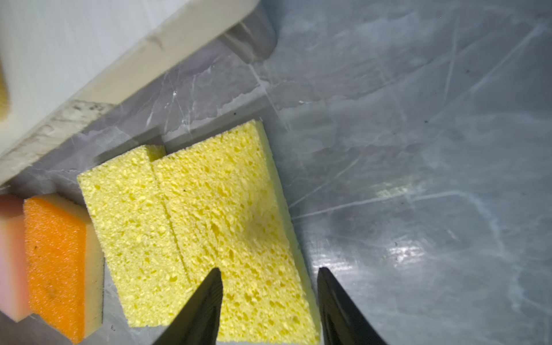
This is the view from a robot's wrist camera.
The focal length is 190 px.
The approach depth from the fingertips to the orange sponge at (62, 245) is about 0.054 metres.
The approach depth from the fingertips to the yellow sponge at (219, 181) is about 0.037 metres.
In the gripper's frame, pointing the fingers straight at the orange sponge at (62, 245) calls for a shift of 0.167 metres left and 0.037 metres down.
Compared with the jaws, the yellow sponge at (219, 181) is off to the left.
